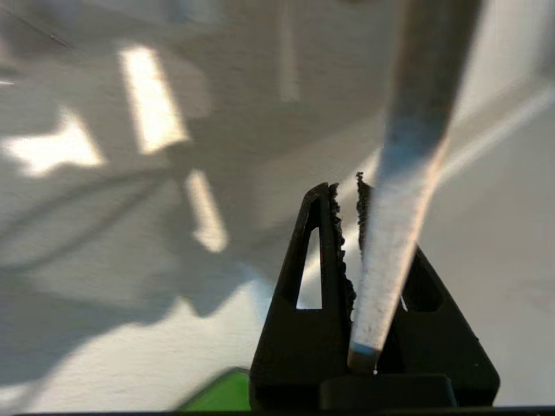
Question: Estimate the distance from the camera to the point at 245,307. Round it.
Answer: 0.35 metres

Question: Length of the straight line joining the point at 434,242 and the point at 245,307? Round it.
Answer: 0.18 metres

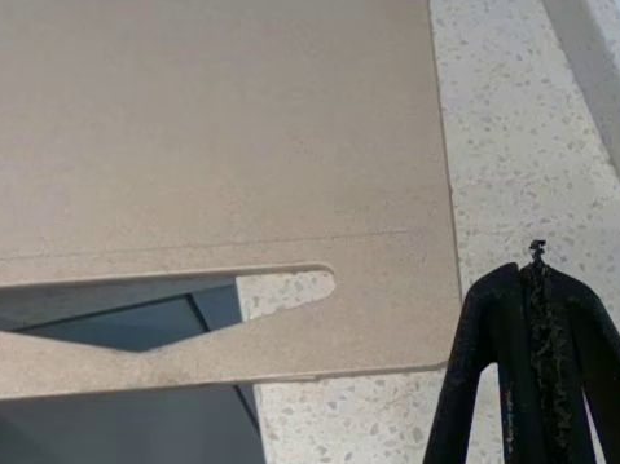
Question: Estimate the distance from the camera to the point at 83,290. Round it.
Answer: 0.35 metres

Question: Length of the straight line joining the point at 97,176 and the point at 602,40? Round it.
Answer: 0.22 metres

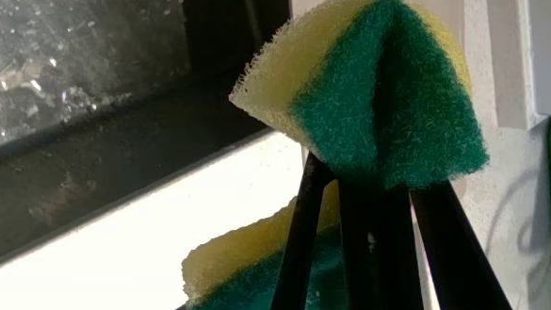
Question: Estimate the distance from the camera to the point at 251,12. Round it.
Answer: 0.75 metres

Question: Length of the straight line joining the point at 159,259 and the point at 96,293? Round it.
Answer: 0.05 metres

